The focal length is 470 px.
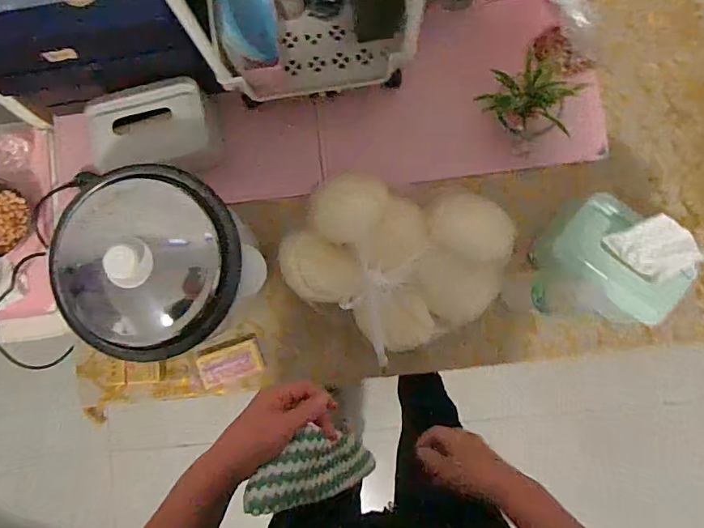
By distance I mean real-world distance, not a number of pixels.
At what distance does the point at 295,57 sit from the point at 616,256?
1.795 feet

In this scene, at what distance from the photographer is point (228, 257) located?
1.796ft

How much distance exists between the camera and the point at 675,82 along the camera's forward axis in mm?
753

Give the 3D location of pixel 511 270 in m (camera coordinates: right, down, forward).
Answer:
(0.235, 0.009, 0.705)

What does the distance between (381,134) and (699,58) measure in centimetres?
50.8

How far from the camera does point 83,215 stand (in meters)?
0.54

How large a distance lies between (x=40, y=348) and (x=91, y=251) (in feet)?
1.22

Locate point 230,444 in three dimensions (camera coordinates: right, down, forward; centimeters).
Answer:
(-11.1, 16.4, 41.8)

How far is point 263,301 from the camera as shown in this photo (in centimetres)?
70.9

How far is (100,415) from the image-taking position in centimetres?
76.4

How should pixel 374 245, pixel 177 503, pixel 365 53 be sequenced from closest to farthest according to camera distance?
pixel 177 503 → pixel 374 245 → pixel 365 53

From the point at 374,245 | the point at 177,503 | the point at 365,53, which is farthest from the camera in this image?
the point at 365,53

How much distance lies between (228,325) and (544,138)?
0.55 meters

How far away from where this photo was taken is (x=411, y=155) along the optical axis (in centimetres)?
72.9

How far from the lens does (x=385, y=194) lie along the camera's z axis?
0.69 metres

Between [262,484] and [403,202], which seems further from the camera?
[403,202]

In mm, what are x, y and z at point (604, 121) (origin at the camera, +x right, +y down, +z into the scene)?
(384, -218, 735)

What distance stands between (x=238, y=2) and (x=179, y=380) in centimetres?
56.0

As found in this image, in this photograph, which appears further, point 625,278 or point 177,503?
point 625,278

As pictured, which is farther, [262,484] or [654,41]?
[654,41]

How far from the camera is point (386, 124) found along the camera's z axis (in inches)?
28.99

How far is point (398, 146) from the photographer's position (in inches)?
28.86

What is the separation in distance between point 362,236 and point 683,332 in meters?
0.51
